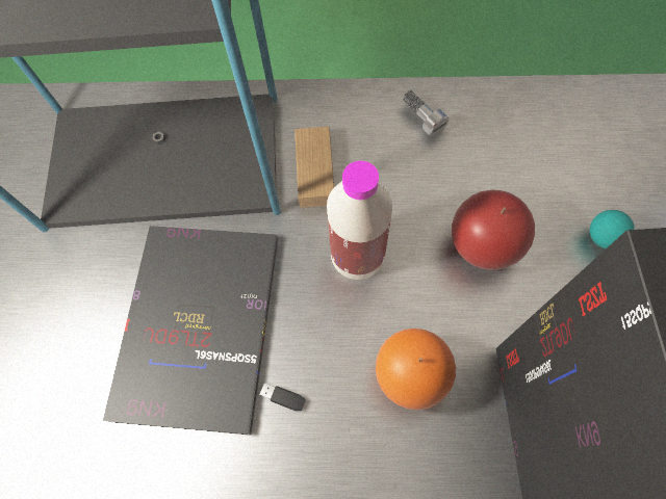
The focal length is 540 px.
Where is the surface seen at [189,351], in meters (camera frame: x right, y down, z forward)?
(-0.145, 0.104, 0.551)

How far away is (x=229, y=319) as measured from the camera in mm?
563

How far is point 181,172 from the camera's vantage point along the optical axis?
63.6 centimetres

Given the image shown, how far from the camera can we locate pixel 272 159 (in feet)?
2.097

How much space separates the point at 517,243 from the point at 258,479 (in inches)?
13.24

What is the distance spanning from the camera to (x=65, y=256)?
61.1 cm

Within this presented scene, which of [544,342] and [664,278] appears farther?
[544,342]

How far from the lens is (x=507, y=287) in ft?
1.907

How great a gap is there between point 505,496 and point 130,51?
1.604 meters

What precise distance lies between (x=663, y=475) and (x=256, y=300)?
0.390 m

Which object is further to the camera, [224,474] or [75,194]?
[75,194]

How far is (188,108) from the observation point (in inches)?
26.44

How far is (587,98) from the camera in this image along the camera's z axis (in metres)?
0.674

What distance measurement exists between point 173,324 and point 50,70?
139.9 centimetres

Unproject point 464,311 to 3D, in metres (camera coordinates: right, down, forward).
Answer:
(0.139, 0.065, 0.572)

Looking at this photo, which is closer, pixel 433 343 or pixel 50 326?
pixel 433 343

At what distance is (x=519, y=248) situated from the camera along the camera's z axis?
0.534 m
